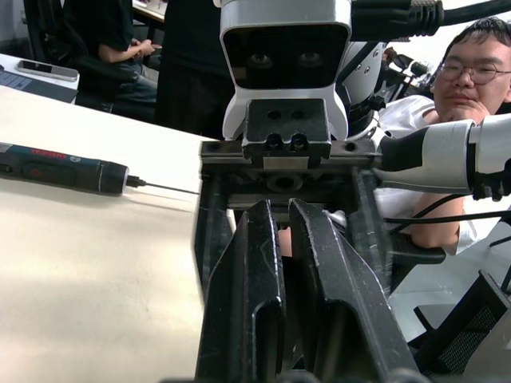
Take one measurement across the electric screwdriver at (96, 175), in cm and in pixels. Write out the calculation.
Physical size ~ 3.8 cm
Edges: (94, 191), (100, 160)
Size in pixels = sqrt((100 - 94)**2 + (191 - 160)**2) = 32 px
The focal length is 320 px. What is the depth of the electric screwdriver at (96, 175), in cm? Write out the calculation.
Distance = focal length * physical size / size in pixels = 320 * 3.8 / 32 = 38.0 cm
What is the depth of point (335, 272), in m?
0.062
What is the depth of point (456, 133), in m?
0.246
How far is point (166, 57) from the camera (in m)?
0.887
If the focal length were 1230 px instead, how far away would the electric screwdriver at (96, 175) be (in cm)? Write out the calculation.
Distance = focal length * physical size / size in pixels = 1230 * 3.8 / 32 = 146.1 cm
